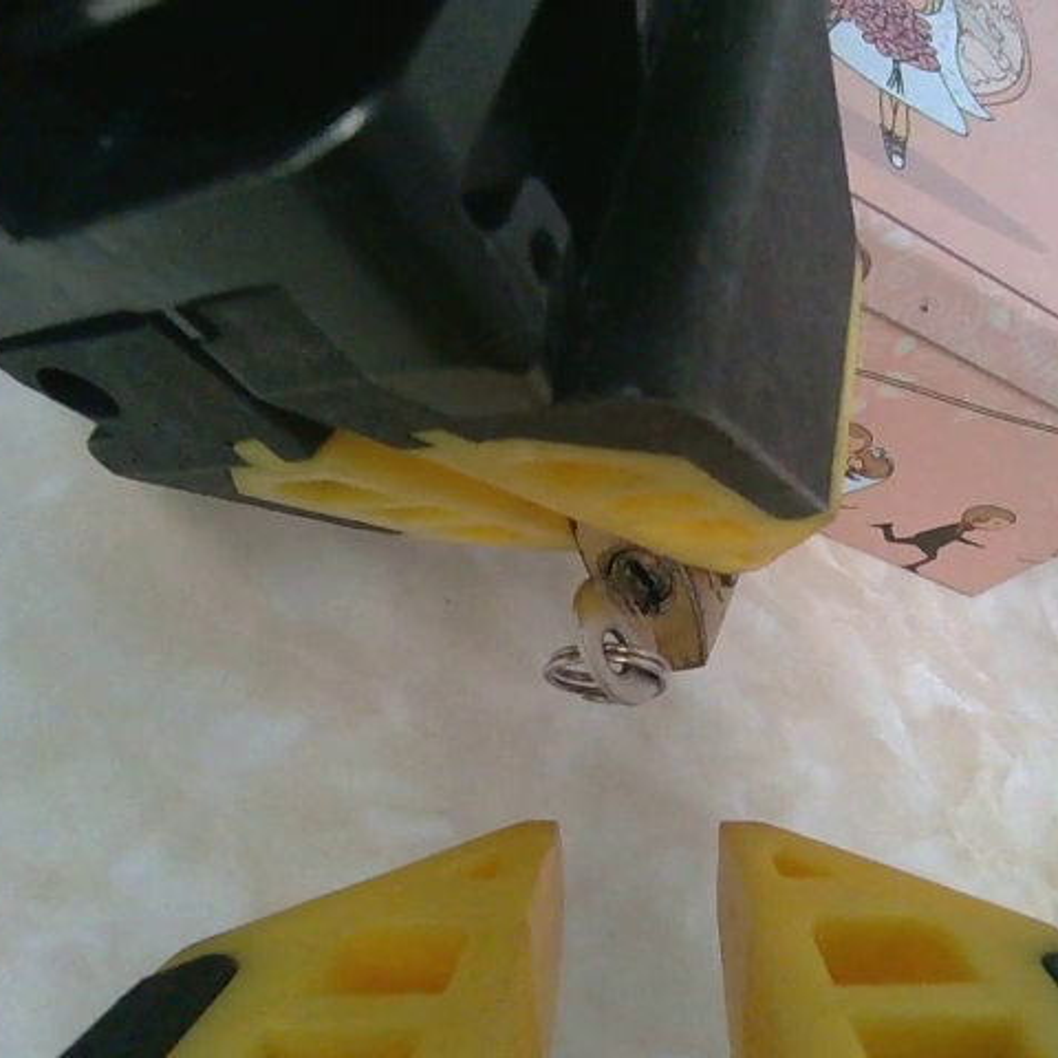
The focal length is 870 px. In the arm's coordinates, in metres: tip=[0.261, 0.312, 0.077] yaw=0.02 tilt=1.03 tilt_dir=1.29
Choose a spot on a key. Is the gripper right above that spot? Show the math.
Key: pixel (622, 651)
Where the gripper would land: (463, 925)
Error right in the image ≈ -0.004 m
Error up in the image ≈ 0.023 m
Image right, in the arm's axes = (cos(yaw), sin(yaw)) = (cos(0.02), sin(0.02)) = (1.000, 0.020)
Image up, in the arm's axes = (-sin(yaw), cos(yaw)) = (-0.020, 1.000)
Move = error right × image right + error up × image up = -0.004 × (1.000, 0.020) + 0.023 × (-0.020, 1.000) = (-0.004, 0.023) m
Target = tip + move = (0.261, 0.312) + (-0.004, 0.023) = (0.257, 0.335) m
Distance to move = √((-0.004)² + 0.023²) = 0.023 m
Lined up (within 0.02 m)? 0.023 ≥ 0.02, so no
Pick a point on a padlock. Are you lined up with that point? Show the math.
Padlock: pixel (677, 607)
Where the gripper would land: (463, 925)
Error right in the image ≈ 0.005 m
Error up in the image ≈ 0.031 m
Image right, in the arm's axes = (cos(yaw), sin(yaw)) = (cos(0.02), sin(0.02)) = (1.000, 0.020)
Image up, in the arm's axes = (-sin(yaw), cos(yaw)) = (-0.020, 1.000)
Move = error right × image right + error up × image up = 0.005 × (1.000, 0.020) + 0.031 × (-0.020, 1.000) = (0.004, 0.031) m
Target = tip + move = (0.261, 0.312) + (0.004, 0.031) = (0.265, 0.343) m
Distance to move = √(0.004² + 0.031²) = 0.031 m
Lined up (within 0.02 m)? 0.031 ≥ 0.02, so no
